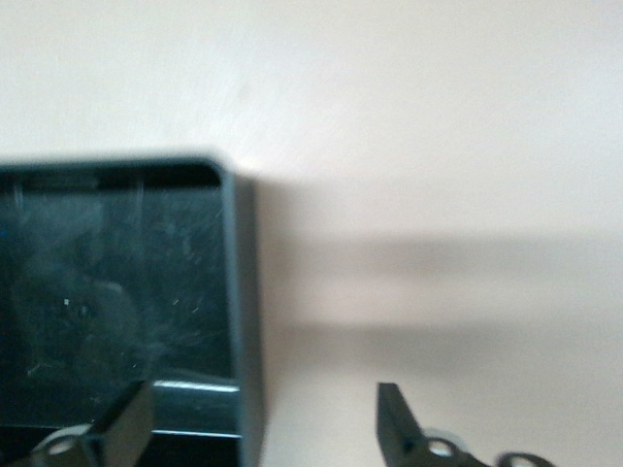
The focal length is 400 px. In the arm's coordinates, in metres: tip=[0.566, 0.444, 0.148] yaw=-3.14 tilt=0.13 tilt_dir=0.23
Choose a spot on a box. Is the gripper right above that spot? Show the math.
Box: pixel (110, 270)
Where the gripper would land: (303, 300)
Gap right in the image ≈ -0.149 m
Gap up in the image ≈ 0.023 m
Image right, in the arm's axes = (cos(yaw), sin(yaw)) = (cos(-3.14), sin(-3.14)) = (-1.000, -0.002)
Image up, in the arm's axes = (-sin(yaw), cos(yaw)) = (0.002, -1.000)
Move = gap right · image right + gap up · image up = -0.149 · (-1.000, -0.002) + 0.023 · (0.002, -1.000) = (0.149, -0.023) m
Target = tip + move = (0.566, 0.444) + (0.149, -0.023) = (0.715, 0.421) m
Length of the move = √(0.149² + (-0.023)²) = 0.151 m
Lined up (within 0.02 m)? 0.151 ≥ 0.02, so no
